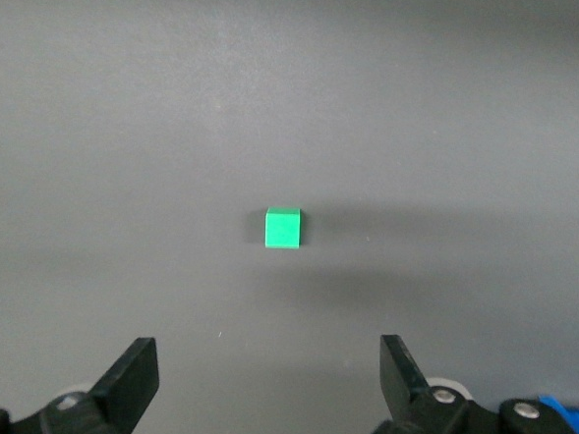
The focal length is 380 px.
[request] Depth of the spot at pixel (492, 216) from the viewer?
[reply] 16.6 in
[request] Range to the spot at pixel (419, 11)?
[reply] 14.9 in
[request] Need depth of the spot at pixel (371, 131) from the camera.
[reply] 15.9 in
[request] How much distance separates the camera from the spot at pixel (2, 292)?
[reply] 17.6 in
